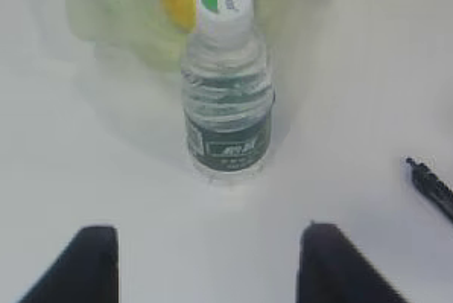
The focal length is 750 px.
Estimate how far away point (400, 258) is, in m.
0.496
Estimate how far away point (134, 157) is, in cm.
55.0
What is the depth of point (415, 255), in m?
0.496
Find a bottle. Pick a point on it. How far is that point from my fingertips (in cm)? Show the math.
Where the fingertips would meet: pixel (207, 279), depth ≈ 12.0 cm
Bottle: pixel (228, 87), depth ≈ 43.4 cm
Ahead = object depth − fingertip depth = 43.4 − 12.0 = 31.4 cm
Right of the fingertips ≈ 1.8 cm
Down from the fingertips ≈ -2.9 cm
Straight-line distance = √(ahead² + right² + down²) = √(31.4² + 1.8² + (-2.9)²) = 31.6 cm
